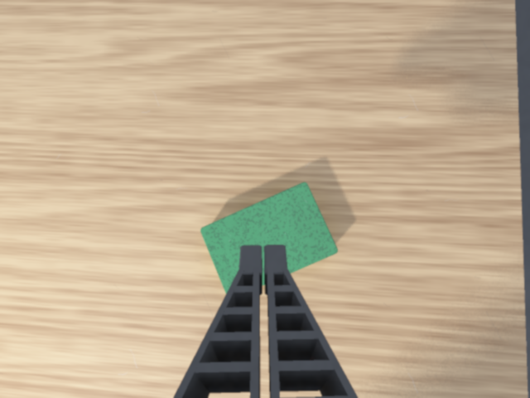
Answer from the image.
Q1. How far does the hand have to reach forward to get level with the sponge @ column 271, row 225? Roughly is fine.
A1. Roughly 9 centimetres

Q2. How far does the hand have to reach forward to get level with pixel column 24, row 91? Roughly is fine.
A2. Roughly 24 centimetres

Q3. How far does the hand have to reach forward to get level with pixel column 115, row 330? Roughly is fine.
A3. Roughly 4 centimetres

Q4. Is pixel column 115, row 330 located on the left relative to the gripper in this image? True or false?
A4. True

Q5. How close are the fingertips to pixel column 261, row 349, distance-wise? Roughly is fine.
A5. Roughly 18 centimetres

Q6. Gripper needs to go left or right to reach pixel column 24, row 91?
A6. Left

